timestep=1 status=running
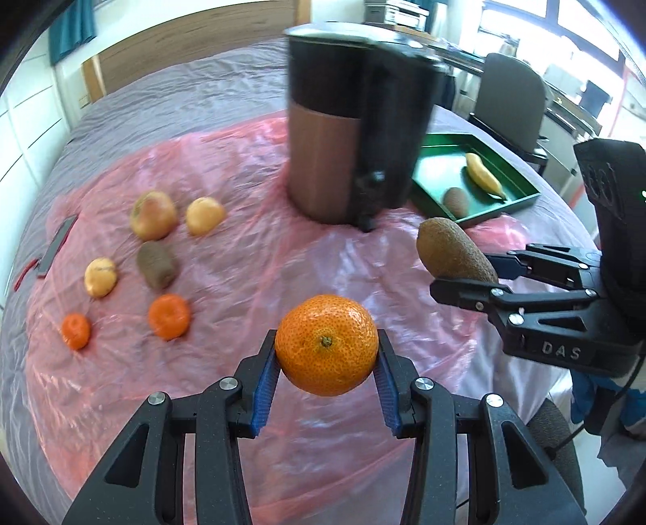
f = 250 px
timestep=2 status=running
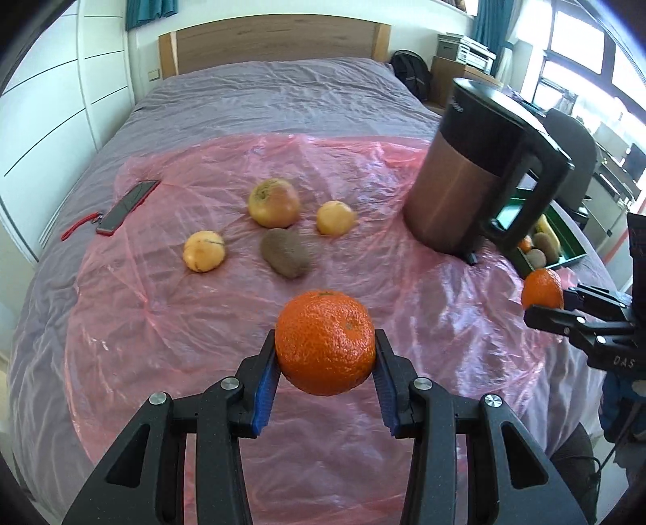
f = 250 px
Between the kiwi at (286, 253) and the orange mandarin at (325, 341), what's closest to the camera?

The orange mandarin.

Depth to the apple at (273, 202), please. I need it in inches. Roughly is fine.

12 in.

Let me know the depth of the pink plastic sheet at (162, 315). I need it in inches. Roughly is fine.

9 in.

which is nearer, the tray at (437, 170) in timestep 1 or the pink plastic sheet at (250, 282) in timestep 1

The pink plastic sheet.

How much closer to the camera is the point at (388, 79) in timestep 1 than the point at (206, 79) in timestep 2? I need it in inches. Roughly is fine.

30 in.

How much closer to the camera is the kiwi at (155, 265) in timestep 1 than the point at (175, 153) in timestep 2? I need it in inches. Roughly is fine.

8 in.

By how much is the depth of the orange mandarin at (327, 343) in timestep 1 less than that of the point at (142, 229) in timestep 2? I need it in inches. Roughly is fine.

8 in.

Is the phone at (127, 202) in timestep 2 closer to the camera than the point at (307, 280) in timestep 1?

No.

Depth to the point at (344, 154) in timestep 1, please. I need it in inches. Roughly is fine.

9 in.

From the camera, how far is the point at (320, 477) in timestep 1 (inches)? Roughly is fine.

6 in.

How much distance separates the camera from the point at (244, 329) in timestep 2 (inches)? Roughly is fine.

9 in.

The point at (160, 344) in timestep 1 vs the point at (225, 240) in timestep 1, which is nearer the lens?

The point at (160, 344) in timestep 1.

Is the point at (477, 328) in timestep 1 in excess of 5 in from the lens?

Yes.

